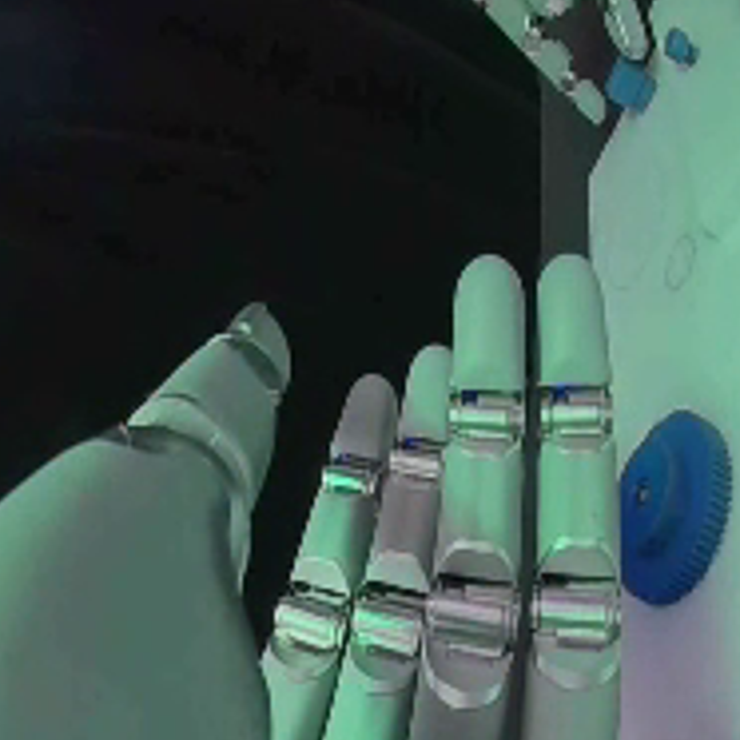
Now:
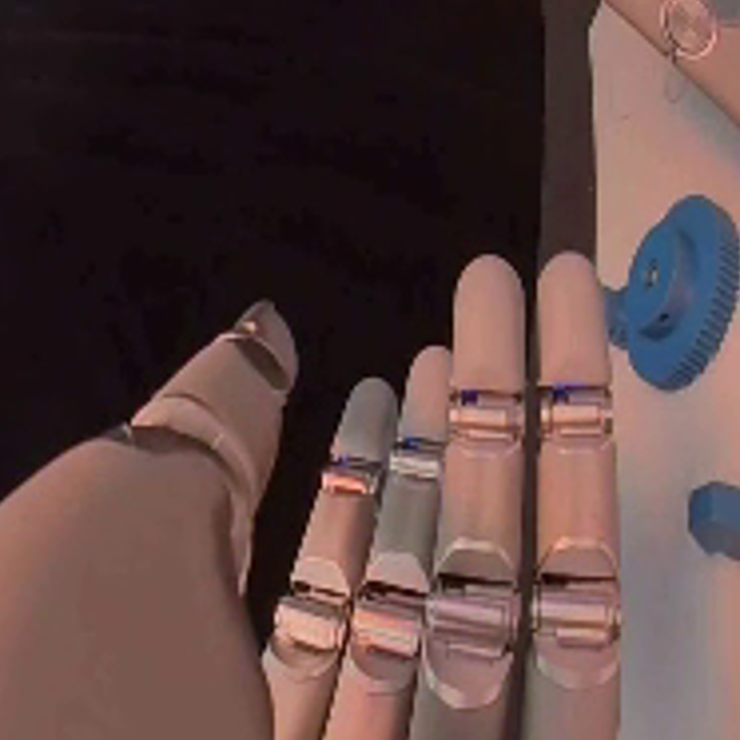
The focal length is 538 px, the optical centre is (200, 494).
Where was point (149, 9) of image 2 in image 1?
[153, 105]
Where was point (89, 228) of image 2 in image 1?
[84, 328]
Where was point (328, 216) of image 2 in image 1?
[322, 332]
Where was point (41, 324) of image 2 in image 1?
[33, 422]
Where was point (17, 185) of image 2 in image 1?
[15, 275]
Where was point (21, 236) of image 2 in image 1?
[17, 330]
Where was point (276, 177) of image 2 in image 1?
[272, 289]
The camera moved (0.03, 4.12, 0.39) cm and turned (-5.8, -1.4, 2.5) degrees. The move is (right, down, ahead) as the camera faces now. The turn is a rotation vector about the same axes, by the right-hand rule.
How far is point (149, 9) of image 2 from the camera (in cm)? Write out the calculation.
Same point in image 1: (153, 105)
Lens distortion: too large to triangulate
Depth ≈ 70.9 cm
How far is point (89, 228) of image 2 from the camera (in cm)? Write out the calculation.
Same point in image 1: (84, 328)
Lens distortion: too large to triangulate
Depth ≈ 65.2 cm
